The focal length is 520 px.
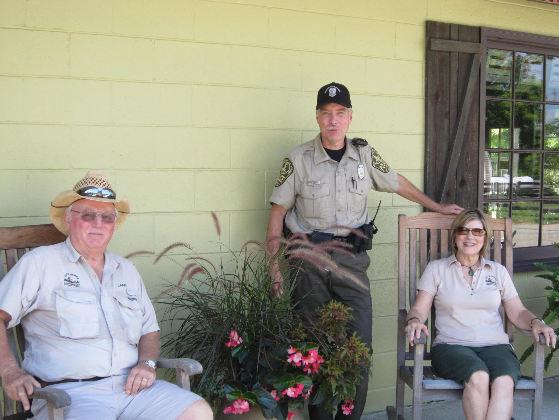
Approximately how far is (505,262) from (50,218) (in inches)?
96.0

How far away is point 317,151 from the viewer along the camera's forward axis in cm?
287

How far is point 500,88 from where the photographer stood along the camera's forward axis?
3.84 m

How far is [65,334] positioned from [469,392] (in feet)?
5.79

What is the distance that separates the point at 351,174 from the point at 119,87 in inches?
52.0

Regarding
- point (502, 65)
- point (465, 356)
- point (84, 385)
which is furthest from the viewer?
point (502, 65)

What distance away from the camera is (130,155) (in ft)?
9.09

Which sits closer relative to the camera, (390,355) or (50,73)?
(50,73)

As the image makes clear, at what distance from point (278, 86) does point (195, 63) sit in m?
0.50

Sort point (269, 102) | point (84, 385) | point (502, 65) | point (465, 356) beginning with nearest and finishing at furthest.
point (84, 385), point (465, 356), point (269, 102), point (502, 65)

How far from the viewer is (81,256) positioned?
7.23 feet

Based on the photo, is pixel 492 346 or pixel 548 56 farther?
pixel 548 56

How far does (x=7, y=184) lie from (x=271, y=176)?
1.40 metres

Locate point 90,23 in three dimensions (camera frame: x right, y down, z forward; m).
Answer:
(-0.96, -0.95, 2.66)

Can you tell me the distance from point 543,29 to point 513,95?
50 centimetres

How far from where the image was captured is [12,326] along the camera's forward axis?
2.06 meters

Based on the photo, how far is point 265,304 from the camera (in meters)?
2.37

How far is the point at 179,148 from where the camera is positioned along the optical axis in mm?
2873

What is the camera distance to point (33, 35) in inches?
101

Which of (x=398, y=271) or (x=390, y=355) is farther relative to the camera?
(x=390, y=355)

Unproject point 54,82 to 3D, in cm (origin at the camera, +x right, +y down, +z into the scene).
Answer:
(-113, -64, 262)

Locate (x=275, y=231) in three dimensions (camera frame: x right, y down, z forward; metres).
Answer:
(-0.02, 0.12, 2.85)

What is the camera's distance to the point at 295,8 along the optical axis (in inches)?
122
